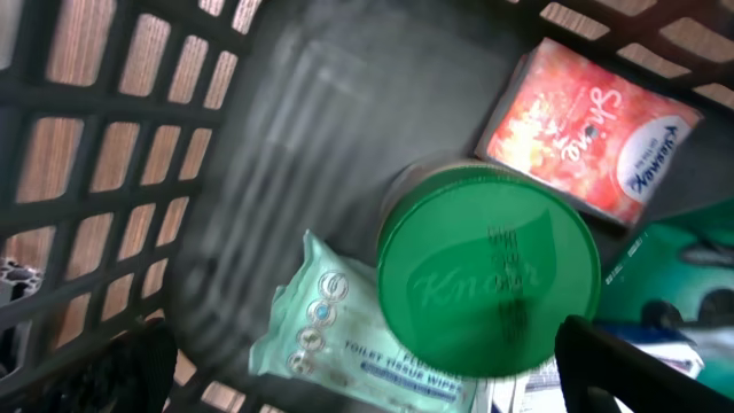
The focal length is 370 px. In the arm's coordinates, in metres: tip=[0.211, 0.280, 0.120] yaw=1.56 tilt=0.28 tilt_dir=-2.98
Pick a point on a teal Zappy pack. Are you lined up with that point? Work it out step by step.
Teal Zappy pack: pixel (329, 345)
Spot straight below the gripper: (376, 238)
Gap right in the picture: about -0.022 m
Gap up in the picture: about -0.046 m
Picture right, in the arm's axes = (cos(yaw), sin(yaw)) = (cos(1.56), sin(1.56)) = (0.011, 1.000)
Picture up, in the arm's axes = (-sin(yaw), cos(yaw)) = (-1.000, 0.011)
Move = gap right * picture right + gap up * picture up = -0.022 * (0.011, 1.000) + (-0.046) * (-1.000, 0.011) = (0.046, -0.023) m
New position = tip + move = (0.211, 0.280) + (0.046, -0.023) = (0.257, 0.257) m
Distance to move = sqrt(0.046^2 + (-0.023)^2) = 0.051 m
Lined up (within 0.02 m)? 0.051 >= 0.02, so no
